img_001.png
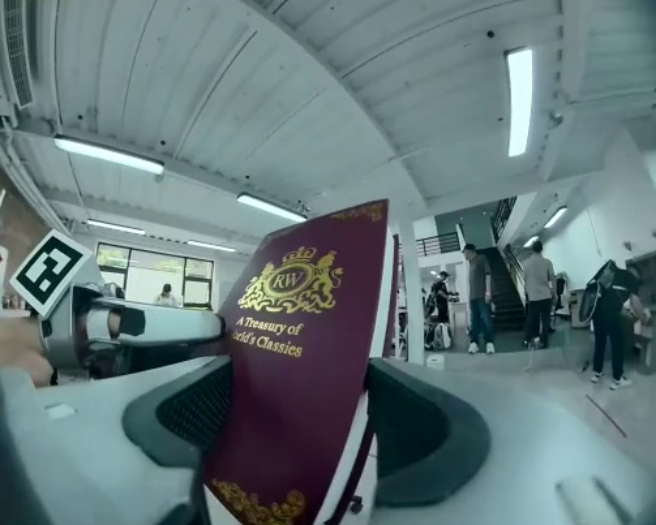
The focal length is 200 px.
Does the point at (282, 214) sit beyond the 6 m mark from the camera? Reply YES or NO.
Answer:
NO
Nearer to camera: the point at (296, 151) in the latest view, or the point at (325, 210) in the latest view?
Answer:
point at (296, 151) in the latest view
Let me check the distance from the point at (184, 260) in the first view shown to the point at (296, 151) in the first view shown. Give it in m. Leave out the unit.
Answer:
5.35
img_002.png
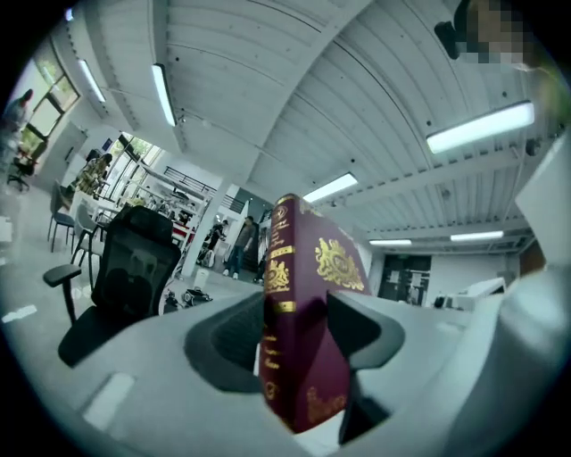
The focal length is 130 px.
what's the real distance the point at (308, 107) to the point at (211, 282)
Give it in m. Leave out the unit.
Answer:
3.97
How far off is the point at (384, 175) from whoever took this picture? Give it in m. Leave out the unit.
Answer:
1.88
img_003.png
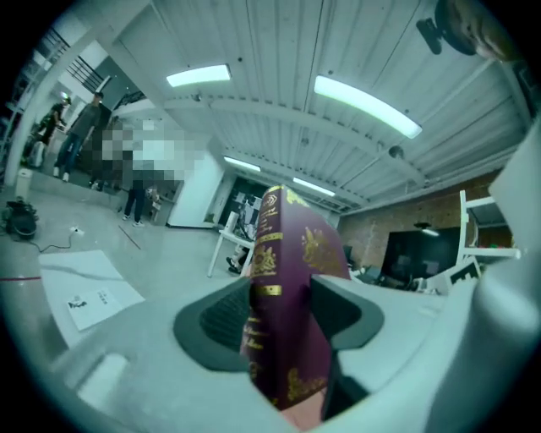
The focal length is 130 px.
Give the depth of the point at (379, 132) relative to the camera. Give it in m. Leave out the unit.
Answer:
1.38
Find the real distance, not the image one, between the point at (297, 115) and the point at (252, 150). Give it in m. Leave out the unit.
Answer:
2.02
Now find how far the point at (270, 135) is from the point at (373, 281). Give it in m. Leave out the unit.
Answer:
3.48
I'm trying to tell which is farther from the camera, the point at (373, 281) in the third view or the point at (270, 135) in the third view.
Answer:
point at (270, 135) in the third view
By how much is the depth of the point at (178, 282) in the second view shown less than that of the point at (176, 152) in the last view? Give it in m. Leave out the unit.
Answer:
0.92
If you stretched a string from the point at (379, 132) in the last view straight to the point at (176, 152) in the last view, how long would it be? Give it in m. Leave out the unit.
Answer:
4.90
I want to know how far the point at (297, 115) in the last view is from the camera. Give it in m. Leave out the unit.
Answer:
1.68
